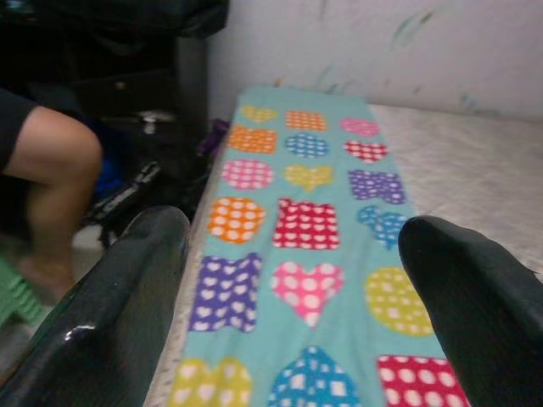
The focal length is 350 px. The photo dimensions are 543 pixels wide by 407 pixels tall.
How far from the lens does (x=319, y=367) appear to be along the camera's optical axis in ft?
1.533

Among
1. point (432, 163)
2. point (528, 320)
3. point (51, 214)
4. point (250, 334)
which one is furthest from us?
point (432, 163)

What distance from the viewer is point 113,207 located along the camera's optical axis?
1.149m

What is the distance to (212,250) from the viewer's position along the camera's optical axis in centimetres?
62.3

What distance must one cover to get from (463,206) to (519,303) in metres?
0.881

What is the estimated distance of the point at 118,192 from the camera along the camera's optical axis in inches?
46.93

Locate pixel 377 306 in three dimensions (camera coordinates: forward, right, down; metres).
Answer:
(0.565, 0.172, 0.174)

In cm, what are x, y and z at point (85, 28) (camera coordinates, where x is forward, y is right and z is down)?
(89.2, -48.9, -44.8)

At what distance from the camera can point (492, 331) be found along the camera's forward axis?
0.065 m

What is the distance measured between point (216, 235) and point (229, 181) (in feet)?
0.617

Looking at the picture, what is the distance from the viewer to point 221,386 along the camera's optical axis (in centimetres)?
43.1

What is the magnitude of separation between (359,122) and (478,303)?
115.8 centimetres

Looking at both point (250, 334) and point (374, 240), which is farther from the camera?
point (374, 240)

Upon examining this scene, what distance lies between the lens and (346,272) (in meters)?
0.614

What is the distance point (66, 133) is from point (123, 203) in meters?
0.422

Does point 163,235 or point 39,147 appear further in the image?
point 39,147

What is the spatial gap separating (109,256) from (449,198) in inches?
36.12

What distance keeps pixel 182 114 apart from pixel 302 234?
594 mm

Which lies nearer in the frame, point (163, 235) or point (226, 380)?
point (163, 235)

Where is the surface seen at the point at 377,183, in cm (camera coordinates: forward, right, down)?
(86.8, 26.2, -4.4)

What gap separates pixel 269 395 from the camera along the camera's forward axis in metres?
0.429

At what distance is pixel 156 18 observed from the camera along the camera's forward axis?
85.9cm

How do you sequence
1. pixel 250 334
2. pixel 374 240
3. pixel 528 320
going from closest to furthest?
pixel 528 320
pixel 250 334
pixel 374 240
